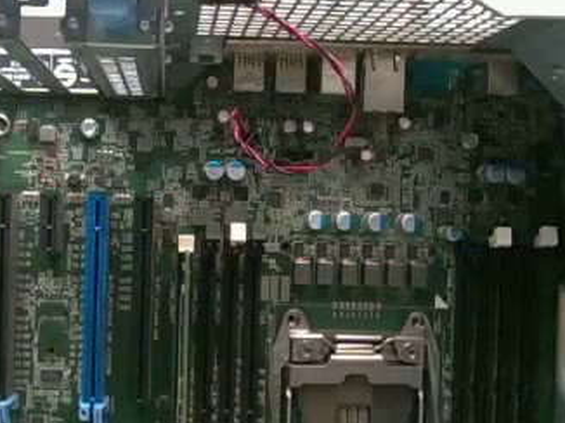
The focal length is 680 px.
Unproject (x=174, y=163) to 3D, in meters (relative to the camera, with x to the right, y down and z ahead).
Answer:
(-0.048, -0.021, 0.300)

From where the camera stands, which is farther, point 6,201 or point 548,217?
point 548,217

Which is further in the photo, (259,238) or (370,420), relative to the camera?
(370,420)

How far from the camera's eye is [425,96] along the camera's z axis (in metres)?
0.317

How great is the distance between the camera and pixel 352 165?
0.313m

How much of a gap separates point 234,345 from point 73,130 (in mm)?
119

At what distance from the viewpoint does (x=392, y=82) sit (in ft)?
0.936

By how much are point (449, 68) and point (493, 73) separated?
0.063 ft

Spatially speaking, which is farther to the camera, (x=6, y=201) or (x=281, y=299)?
(x=281, y=299)

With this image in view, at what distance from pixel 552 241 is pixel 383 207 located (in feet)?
0.231

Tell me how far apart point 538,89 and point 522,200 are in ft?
0.167

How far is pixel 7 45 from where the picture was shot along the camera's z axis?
0.192 meters

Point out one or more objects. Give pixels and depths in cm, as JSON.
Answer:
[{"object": "motherboard", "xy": [146, 222], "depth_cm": 29.1}]

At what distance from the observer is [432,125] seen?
0.319 metres

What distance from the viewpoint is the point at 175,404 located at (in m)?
0.300

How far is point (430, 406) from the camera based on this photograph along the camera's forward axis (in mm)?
317

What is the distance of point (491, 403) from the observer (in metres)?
0.323

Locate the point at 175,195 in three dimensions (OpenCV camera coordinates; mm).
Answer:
(-48, -7, 300)
